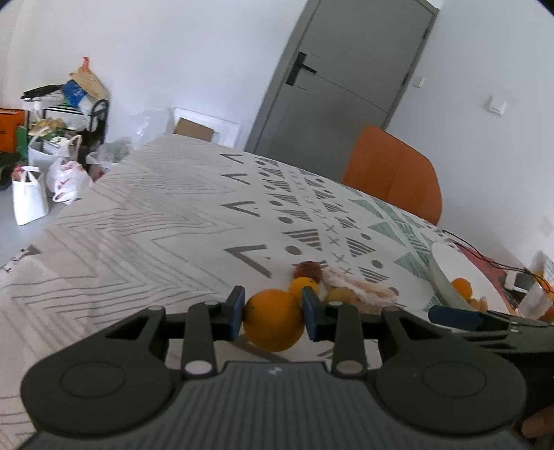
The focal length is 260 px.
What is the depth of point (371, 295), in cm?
22.8
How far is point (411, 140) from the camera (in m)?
1.410
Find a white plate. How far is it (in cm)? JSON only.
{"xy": [450, 264], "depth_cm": 38.5}
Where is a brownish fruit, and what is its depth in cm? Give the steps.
Location: (310, 269)
Opposite edges: (295, 267), (321, 273)
Apparent span = √((321 − 295)² + (273 − 267)²) = 27 px
Real span ≈ 2.4 cm
Depth = focal length × real span / apparent span = 260 × 2.4 / 27 = 23.1 cm
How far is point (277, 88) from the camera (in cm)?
144.9
